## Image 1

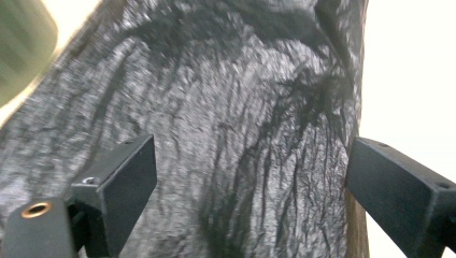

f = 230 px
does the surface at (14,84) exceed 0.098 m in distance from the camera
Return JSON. {"result": true}
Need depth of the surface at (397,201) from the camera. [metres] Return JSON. {"result_m": 0.073}
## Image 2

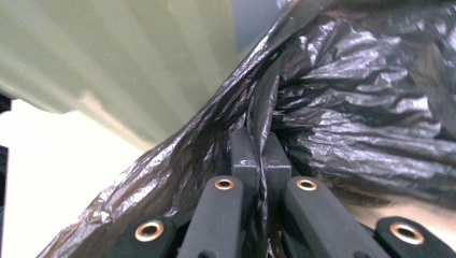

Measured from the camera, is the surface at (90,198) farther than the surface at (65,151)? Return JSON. {"result": false}
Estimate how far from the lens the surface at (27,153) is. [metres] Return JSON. {"result_m": 0.231}
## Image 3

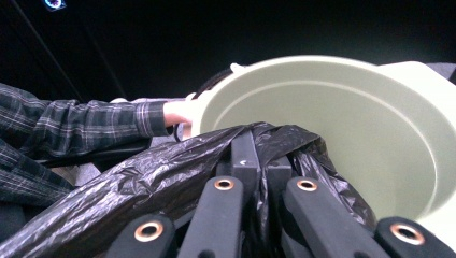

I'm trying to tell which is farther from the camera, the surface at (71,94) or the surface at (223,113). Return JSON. {"result": "surface at (71,94)"}
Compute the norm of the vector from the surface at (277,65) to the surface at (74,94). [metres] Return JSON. {"result_m": 1.312}
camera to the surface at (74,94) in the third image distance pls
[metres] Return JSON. {"result_m": 1.242}
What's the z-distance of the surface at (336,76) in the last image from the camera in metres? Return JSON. {"result_m": 0.274}
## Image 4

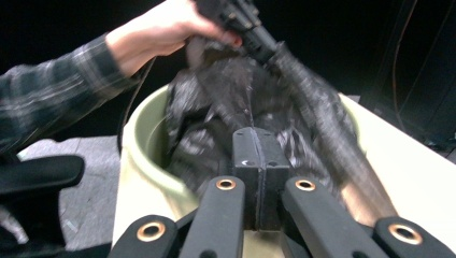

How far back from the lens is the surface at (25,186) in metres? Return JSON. {"result_m": 0.410}
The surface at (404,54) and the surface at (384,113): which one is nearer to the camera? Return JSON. {"result": "surface at (404,54)"}
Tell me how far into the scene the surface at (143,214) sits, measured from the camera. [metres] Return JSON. {"result_m": 0.360}
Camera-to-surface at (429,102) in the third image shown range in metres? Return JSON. {"result_m": 0.204}
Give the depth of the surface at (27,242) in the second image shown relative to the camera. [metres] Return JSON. {"result_m": 0.175}
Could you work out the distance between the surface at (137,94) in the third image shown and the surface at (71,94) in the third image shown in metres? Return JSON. {"result_m": 0.340}
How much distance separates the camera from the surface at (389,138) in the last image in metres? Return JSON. {"result_m": 0.495}
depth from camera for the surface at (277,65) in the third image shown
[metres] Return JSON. {"result_m": 0.272}
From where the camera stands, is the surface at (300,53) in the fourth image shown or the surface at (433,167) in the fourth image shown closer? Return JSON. {"result": "surface at (433,167) in the fourth image shown"}
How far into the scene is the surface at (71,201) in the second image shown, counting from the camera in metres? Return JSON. {"result_m": 0.185}
